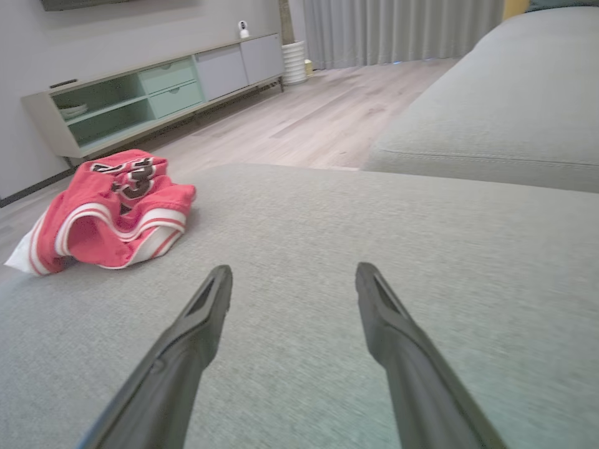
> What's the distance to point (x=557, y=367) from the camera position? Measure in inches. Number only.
5
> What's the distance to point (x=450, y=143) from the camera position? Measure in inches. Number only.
19
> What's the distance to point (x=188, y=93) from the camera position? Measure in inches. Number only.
88
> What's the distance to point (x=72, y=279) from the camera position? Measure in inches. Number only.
11
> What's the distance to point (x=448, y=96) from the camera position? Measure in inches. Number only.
24
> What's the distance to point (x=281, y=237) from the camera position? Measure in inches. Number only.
10
